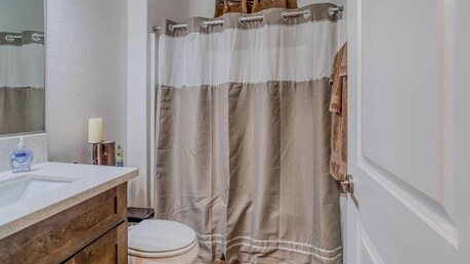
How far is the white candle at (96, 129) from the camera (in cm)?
156.0
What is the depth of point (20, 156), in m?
1.156
